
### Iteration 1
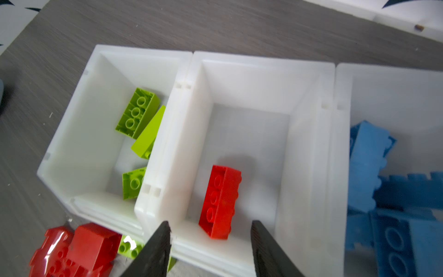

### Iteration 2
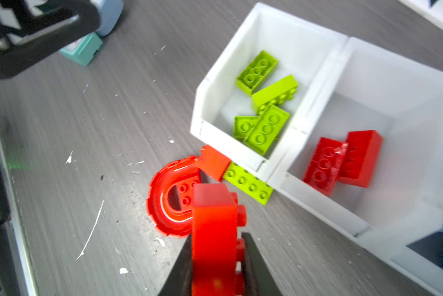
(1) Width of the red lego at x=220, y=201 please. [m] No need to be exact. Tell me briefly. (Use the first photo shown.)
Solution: About 0.03 m.
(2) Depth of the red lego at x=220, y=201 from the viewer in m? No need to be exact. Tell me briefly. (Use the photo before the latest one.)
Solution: Roughly 0.15 m.
